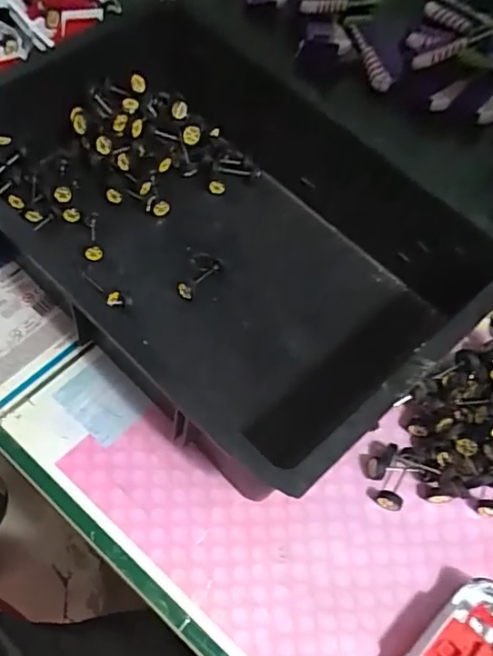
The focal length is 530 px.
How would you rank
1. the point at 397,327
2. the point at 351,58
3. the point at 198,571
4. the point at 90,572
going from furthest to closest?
the point at 90,572 → the point at 351,58 → the point at 397,327 → the point at 198,571

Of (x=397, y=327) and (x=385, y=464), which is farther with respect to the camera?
(x=397, y=327)

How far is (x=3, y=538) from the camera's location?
97.6cm

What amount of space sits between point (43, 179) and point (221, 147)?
0.614ft

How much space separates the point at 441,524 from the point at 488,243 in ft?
0.78

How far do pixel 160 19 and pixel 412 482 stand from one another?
1.648 ft

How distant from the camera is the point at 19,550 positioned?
97.3cm

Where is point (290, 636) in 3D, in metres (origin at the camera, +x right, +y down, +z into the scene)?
(0.034, 0.230, 0.368)

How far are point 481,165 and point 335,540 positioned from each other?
1.819ft

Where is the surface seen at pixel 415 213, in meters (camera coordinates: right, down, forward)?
(0.142, -0.091, 0.533)

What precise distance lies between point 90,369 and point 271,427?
17.1 cm

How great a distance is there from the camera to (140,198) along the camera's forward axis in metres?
0.57

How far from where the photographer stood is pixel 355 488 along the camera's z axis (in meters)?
0.45

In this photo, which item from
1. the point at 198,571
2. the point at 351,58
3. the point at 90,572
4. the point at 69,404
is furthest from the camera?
the point at 90,572

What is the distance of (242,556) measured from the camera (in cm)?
39.8

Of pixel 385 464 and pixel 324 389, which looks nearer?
pixel 385 464

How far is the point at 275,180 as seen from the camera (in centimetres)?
61.7

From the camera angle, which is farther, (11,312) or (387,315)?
(387,315)

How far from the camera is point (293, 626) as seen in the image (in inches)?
14.67

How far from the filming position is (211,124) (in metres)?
0.62

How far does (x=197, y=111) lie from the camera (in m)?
0.62

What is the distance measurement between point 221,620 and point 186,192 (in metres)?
0.42

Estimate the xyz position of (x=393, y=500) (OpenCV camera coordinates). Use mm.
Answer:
(117, 143, 435)
